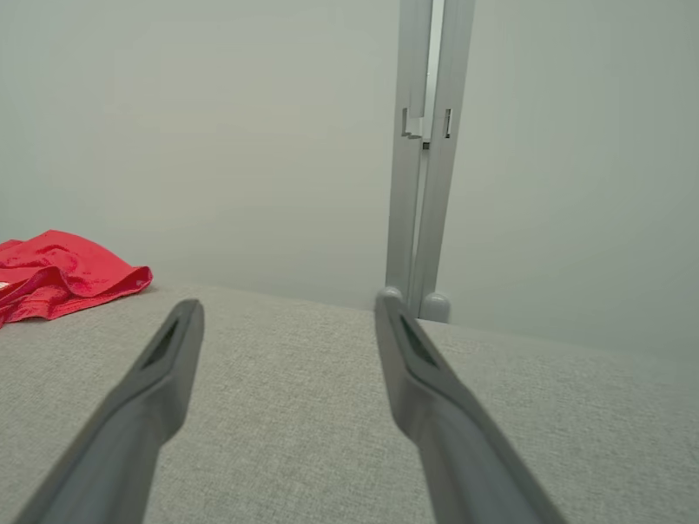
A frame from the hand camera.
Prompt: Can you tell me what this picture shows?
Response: Two grey gripper fingers reach over a light grey textured surface, with a crumpled red cloth on the left and upright grey metal posts in front of a pale wall.

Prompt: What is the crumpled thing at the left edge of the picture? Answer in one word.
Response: Cloth

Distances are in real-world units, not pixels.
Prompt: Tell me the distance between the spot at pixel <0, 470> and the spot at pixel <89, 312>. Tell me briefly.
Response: Around 17.8 cm, point to point.

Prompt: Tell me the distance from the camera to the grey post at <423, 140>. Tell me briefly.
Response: 59.1 cm.

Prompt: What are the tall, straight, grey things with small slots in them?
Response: Grey metal posts

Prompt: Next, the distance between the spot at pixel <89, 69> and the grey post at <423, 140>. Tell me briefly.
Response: Somewhere around 56.3 cm.

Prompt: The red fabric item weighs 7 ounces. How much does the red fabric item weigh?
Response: The red fabric item weighs 7 ounces.

